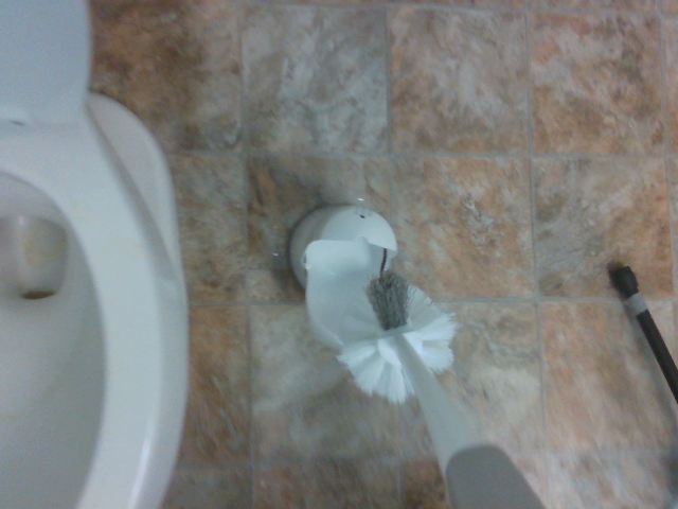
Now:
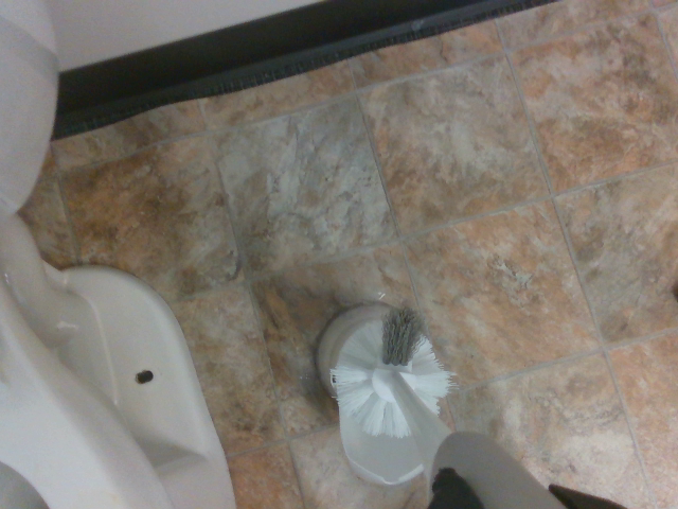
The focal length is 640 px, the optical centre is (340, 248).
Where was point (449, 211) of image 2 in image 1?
[440, 143]
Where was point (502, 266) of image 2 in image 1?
[472, 206]
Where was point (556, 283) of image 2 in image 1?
[513, 232]
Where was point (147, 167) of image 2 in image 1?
[174, 15]
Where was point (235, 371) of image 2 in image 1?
[210, 231]
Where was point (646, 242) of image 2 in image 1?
[597, 219]
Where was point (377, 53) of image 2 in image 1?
out of view
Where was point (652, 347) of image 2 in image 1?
[576, 307]
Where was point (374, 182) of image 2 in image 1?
[380, 97]
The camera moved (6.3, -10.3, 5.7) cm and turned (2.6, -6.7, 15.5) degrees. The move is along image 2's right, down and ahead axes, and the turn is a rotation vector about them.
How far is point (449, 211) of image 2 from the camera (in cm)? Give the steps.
Same point in image 1: (440, 143)
Lens distortion: small
Corrected for the turn = (440, 143) rotated by (-2.6, 6.7, -15.5) degrees = (488, 137)
Disparity in y = 137 - 211 = -74 px
Pixels from centre = 137 - 248 = -111 px
Depth = (focal length * move down - pixels from centre * move ahead) / disparity = (640 * (-10.3) - (-111) * 5.7) / (-74) = (-6592 - (-632.7)) / (-74) = -5959.3 / (-74) = 80.5 cm
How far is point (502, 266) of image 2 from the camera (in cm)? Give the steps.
Same point in image 1: (472, 206)
Lens distortion: small
Corrected for the turn = (472, 206) rotated by (-2.6, 6.7, -15.5) degrees = (538, 189)
Disparity in y = 189 - 266 = -77 px
Pixels from centre = 189 - 248 = -59 px
Depth = (focal length * move down - pixels from centre * move ahead) / disparity = (640 * (-10.3) - (-59) * 5.7) / (-77) = (-6592 - (-336.3)) / (-77) = -6255.7 / (-77) = 81.2 cm
